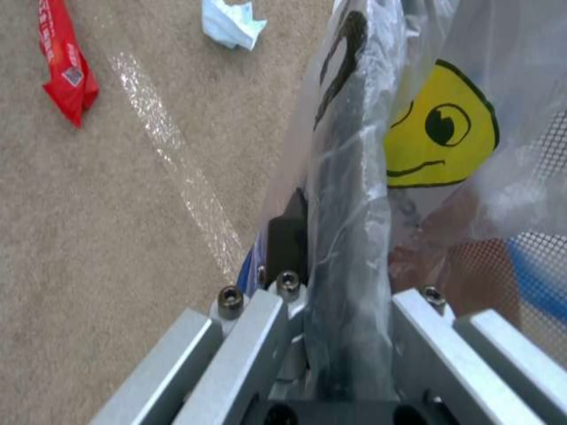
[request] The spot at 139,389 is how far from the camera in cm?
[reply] It's 6.3 centimetres away.
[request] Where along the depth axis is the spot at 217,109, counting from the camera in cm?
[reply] That's 47.4 centimetres.
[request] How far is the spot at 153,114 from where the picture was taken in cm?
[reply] I'd say 44.8 centimetres.
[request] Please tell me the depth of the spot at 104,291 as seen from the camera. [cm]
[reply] Looks like 37.1 centimetres.
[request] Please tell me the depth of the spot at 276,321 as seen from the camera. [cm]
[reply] Its depth is about 8.1 centimetres.
